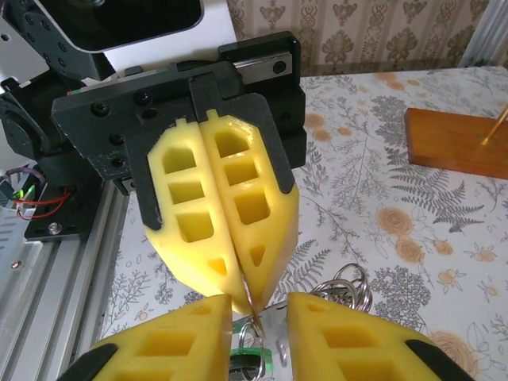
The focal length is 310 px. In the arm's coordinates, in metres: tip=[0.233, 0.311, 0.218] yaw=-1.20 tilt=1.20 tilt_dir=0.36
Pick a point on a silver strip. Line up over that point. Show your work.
Silver strip: at (259, 69)
Spot straight below the gripper: (260, 308)
Offset right in the picture: about 0.001 m
Offset up in the picture: about 0.094 m
Picture right, in the arm's axes = (cos(yaw), sin(yaw)) = (cos(-1.20), sin(-1.20)) = (0.362, -0.932)
Picture up, in the arm's axes = (-sin(yaw), cos(yaw)) = (0.932, 0.362)
Move = offset right * picture right + offset up * picture up = 0.001 * (0.362, -0.932) + 0.094 * (0.932, 0.362) = (0.088, 0.033) m
New position = tip + move = (0.233, 0.311) + (0.088, 0.033) = (0.321, 0.344) m
Distance to move = sqrt(0.088^2 + 0.033^2) = 0.094 m
Already lined up (within 0.02 m)? 0.094 >= 0.02, so no
